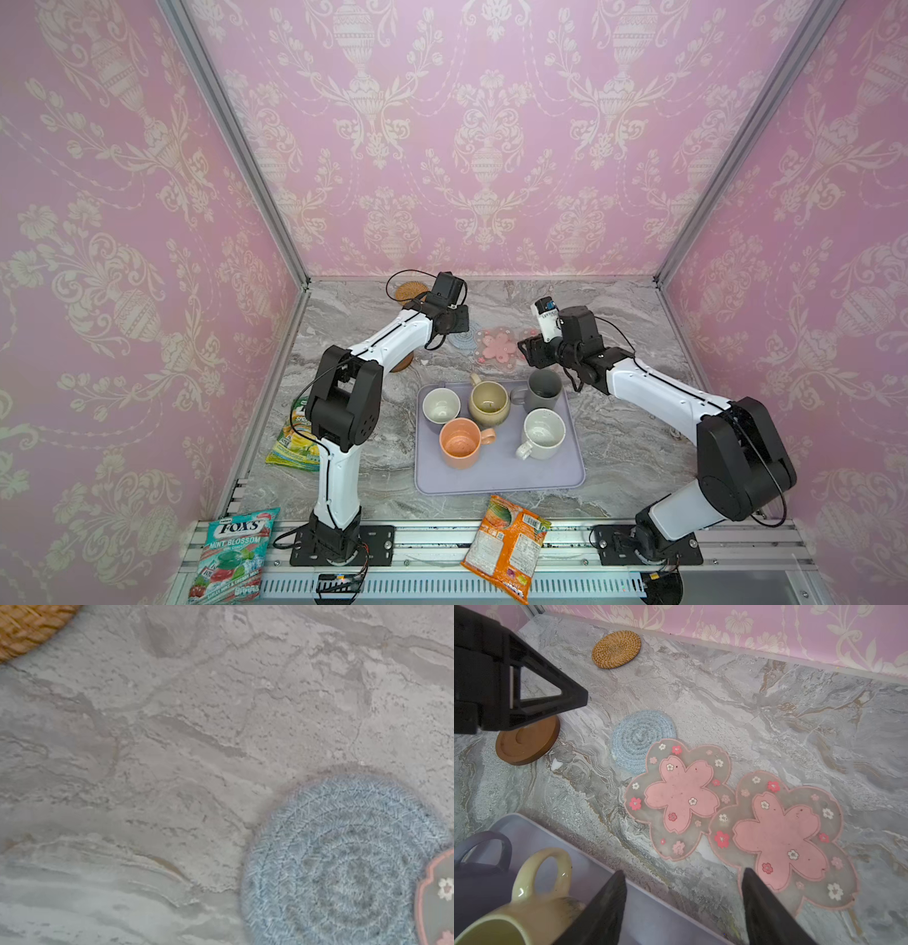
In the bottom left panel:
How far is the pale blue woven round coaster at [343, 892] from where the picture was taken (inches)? 7.6 inches
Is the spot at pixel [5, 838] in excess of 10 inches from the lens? nope
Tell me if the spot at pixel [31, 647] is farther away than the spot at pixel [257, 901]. yep
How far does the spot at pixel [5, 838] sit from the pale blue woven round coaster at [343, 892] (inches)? 5.7 inches
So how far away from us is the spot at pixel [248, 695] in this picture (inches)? 8.7 inches
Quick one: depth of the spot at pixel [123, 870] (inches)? 8.2 inches
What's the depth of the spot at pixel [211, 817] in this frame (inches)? 8.2 inches
